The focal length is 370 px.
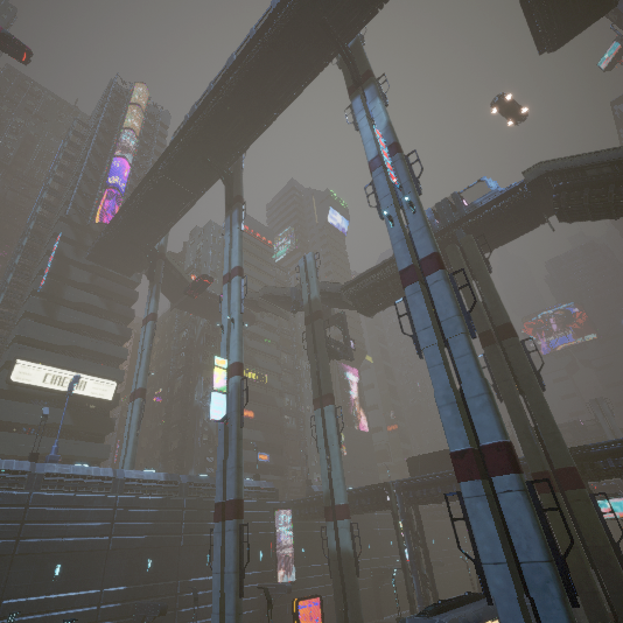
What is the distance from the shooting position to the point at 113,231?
43.8 metres

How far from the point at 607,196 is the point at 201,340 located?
48751mm

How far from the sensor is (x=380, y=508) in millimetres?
35408

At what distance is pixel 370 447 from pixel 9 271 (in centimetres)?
6791

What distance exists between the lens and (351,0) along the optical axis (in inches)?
1099

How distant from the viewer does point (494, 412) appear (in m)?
14.4

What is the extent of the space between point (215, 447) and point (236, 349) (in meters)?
30.2

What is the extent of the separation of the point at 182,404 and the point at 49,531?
87.1ft

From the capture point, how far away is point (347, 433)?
73.4m

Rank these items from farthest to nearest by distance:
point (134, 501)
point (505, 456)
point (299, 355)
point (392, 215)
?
point (299, 355), point (134, 501), point (392, 215), point (505, 456)

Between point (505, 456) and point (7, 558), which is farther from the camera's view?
point (7, 558)

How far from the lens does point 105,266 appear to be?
47810 millimetres

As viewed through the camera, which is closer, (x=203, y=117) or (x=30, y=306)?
(x=203, y=117)

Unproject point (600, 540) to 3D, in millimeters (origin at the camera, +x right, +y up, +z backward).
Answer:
(14008, -11201, -19067)

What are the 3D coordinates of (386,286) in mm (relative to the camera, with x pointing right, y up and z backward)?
(7222, 2428, -37047)

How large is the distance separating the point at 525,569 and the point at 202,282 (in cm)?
3879

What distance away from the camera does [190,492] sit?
1327 inches

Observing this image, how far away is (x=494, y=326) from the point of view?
87.3ft

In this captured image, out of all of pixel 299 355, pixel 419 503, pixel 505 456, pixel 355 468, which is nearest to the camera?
pixel 505 456

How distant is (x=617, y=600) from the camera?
59.2 feet

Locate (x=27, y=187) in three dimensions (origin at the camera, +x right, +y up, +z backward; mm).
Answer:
(-57998, 25291, -72676)

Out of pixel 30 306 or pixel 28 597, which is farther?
pixel 30 306

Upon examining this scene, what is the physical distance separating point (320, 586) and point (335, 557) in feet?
51.9
